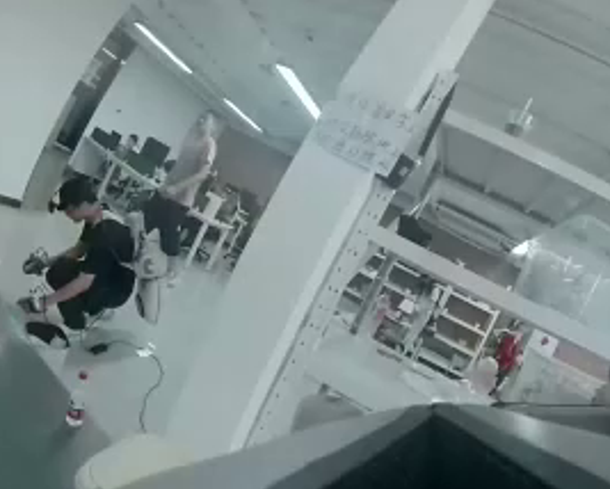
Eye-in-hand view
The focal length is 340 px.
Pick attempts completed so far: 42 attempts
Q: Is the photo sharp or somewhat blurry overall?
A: Somewhat blurry
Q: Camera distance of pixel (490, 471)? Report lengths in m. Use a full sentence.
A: By my estimate, pixel (490, 471) is 0.069 m from the camera.
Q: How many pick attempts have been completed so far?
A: So far, 42 attempts have been completed.
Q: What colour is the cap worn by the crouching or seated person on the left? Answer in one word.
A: Black
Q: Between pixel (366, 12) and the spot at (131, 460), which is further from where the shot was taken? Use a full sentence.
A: Measured from the camera, the farther of the spot at (131, 460) and pixel (366, 12) is pixel (366, 12).
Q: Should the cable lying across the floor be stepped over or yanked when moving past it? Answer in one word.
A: Stepped
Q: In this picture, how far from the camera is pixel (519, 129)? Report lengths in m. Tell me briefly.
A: Pixel (519, 129) sits 0.907 m from the camera.
